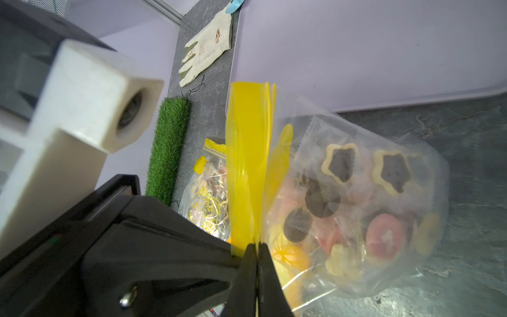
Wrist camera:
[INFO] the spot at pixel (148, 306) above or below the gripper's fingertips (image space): below
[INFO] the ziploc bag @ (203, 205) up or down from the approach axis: down
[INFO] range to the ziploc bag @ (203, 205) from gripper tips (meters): 0.26
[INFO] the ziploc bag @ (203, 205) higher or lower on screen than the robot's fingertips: higher
